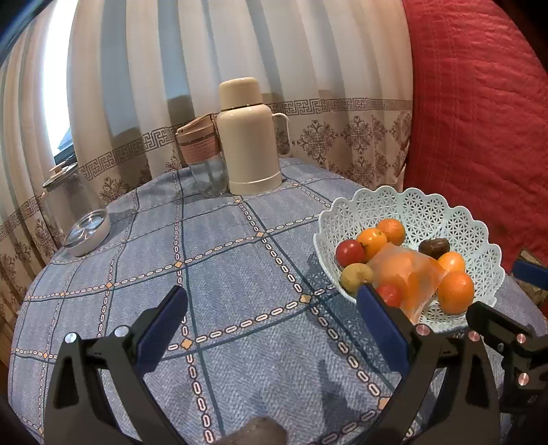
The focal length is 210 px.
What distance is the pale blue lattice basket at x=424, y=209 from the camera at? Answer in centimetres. 23.6cm
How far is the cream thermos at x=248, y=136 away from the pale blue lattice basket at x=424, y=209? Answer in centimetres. 33.2cm
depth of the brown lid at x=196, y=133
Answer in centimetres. 36.9cm
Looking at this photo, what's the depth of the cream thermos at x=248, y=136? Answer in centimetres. 38.2cm
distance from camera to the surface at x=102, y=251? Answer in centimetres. 32.7cm
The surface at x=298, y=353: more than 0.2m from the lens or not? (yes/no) no
